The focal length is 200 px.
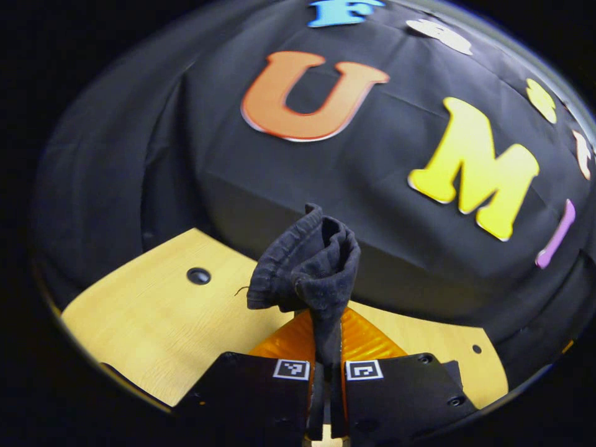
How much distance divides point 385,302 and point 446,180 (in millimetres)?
388

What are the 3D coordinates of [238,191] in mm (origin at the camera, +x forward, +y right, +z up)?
(450, -144, 85)

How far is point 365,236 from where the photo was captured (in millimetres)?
405

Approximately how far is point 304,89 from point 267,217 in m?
0.34

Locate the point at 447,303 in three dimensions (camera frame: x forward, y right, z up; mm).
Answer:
(402, 417, -266)

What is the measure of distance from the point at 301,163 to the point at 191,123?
1.161ft

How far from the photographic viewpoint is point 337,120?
1.138ft

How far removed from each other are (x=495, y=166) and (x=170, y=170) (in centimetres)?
87.0

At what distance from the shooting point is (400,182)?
0.35 metres

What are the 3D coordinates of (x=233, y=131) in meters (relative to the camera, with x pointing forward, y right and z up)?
(0.410, -0.164, 0.246)

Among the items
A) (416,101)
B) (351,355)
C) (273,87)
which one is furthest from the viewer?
(273,87)

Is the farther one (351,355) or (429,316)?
(429,316)

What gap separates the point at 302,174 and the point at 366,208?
156 mm

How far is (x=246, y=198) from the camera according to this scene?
45.0 centimetres

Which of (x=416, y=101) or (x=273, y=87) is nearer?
(x=416, y=101)

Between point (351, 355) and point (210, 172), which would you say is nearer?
point (351, 355)

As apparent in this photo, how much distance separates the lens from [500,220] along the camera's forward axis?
0.946ft

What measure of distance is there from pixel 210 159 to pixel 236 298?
1.229ft

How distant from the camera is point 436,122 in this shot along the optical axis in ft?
0.95

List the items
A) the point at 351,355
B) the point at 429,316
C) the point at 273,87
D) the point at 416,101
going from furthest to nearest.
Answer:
1. the point at 429,316
2. the point at 273,87
3. the point at 416,101
4. the point at 351,355

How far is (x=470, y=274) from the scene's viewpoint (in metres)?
0.35

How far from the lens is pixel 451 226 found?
34.3 cm

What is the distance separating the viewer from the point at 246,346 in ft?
0.88
